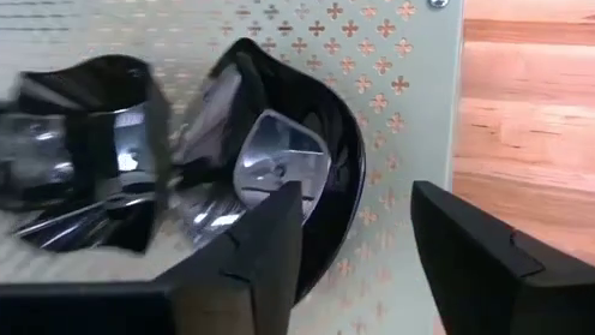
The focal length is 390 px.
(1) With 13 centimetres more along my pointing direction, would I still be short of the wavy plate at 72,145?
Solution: No.
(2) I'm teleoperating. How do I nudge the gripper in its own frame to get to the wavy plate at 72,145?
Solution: Move 145 millimetres left, 25 millimetres down and 92 millimetres forward.
